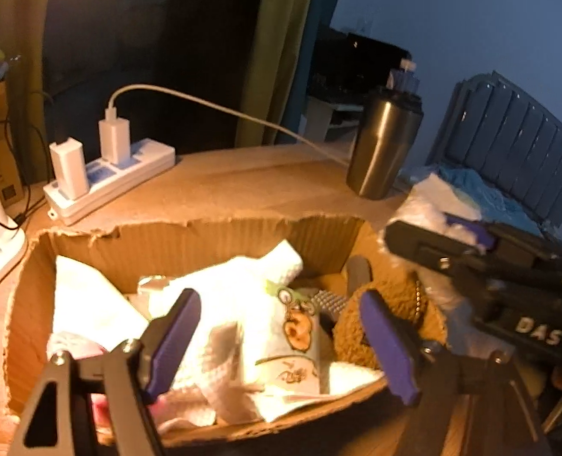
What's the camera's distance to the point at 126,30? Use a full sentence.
The distance between the lens and the point at 126,30 is 40.1 cm.
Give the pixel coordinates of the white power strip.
110,181
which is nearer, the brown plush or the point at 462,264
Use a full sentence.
Measured from the camera, the closer of the brown plush and the point at 462,264 is the point at 462,264.
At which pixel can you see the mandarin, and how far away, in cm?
This photo doesn't show any mandarin.
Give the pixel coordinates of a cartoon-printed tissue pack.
289,348
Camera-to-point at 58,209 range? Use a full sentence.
From the viewpoint of this photo, the point at 58,209 is 20.8 cm away.
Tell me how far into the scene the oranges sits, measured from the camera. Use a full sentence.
No oranges in view, so I can't say.
